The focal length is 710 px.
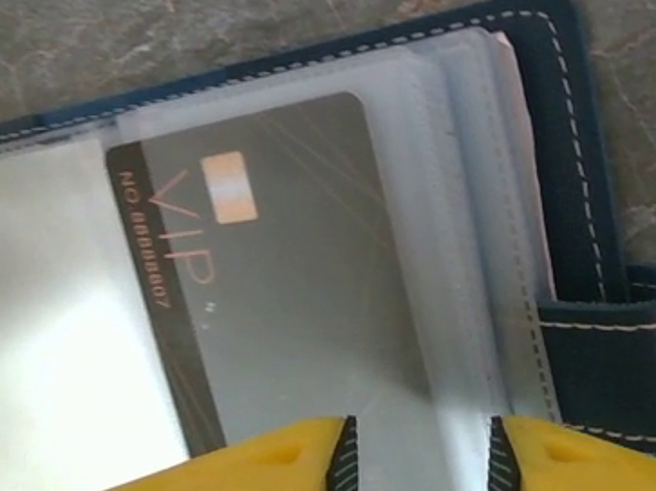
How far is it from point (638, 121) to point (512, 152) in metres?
0.020

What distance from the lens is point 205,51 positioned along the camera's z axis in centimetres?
12.5

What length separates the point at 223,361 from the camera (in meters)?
0.127

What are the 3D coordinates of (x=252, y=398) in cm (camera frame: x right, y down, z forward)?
(-1.3, 2.6, 12.6)

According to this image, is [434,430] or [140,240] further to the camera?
[140,240]

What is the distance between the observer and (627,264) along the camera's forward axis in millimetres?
98

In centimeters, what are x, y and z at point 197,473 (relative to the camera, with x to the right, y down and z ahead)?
(-1.3, 2.4, 7.8)

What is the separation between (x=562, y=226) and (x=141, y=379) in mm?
85

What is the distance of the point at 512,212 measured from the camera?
0.093 m

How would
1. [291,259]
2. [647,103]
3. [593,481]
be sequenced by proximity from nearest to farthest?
[593,481] → [647,103] → [291,259]

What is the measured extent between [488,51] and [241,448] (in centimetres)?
5.7

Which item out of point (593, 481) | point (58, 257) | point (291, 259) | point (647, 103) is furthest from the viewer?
point (58, 257)

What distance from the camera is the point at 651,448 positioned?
0.092 metres

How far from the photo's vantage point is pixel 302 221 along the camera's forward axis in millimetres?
109

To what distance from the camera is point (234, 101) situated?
0.111 m

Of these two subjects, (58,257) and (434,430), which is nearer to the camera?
(434,430)

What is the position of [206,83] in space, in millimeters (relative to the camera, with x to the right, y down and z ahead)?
(-21, -28, 125)

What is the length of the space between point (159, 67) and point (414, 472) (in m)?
0.083

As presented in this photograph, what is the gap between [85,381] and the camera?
0.149 meters

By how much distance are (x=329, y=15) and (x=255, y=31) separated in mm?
14

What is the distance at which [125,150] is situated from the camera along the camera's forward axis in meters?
0.125

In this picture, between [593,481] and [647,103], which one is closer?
[593,481]

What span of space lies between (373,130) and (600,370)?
0.045m
